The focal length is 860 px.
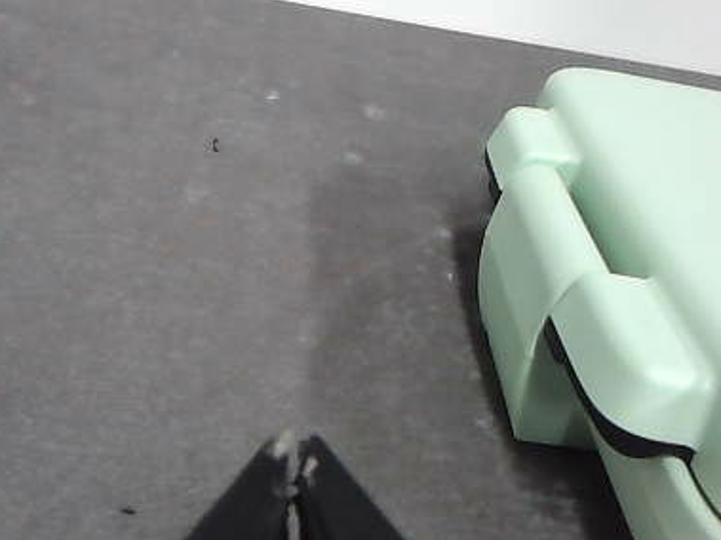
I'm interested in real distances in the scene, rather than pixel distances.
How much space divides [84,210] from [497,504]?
0.215 m

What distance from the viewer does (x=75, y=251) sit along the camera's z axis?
34.9cm

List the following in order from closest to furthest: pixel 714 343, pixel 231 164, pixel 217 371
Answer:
pixel 714 343
pixel 217 371
pixel 231 164

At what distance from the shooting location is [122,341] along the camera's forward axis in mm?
311

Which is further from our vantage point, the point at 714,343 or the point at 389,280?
the point at 389,280

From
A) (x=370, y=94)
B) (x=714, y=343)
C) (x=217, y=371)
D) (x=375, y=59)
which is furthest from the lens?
(x=375, y=59)

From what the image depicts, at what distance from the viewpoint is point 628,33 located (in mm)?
734

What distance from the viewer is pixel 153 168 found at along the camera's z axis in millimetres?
420

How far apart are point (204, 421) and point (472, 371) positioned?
0.364 feet

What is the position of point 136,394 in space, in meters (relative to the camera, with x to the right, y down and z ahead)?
(-0.076, 0.043, 0.290)

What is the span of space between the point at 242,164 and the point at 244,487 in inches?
13.89

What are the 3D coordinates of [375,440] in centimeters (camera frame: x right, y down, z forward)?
(0.5, 5.9, 29.9)

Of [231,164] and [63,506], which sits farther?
[231,164]

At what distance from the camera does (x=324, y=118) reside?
0.510 m

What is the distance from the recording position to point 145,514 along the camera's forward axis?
252mm

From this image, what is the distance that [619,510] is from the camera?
0.980 ft

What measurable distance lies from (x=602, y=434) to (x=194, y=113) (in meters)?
0.318

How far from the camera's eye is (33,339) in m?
0.301

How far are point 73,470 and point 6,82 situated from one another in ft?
0.926

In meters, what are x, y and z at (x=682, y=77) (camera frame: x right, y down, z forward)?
(0.261, -0.158, 0.729)

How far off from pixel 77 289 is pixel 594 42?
1.787ft

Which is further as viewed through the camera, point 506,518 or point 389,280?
point 389,280

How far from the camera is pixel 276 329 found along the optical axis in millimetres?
337
